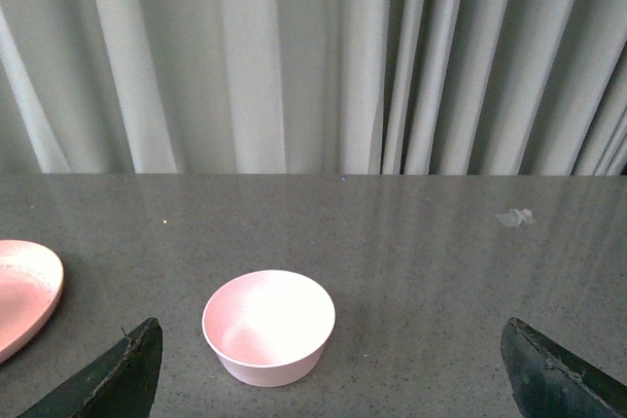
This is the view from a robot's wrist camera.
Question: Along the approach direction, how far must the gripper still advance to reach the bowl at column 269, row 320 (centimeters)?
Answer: 25 centimeters

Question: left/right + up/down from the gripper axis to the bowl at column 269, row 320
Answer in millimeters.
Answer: Left by 39 millimeters, then down by 218 millimeters

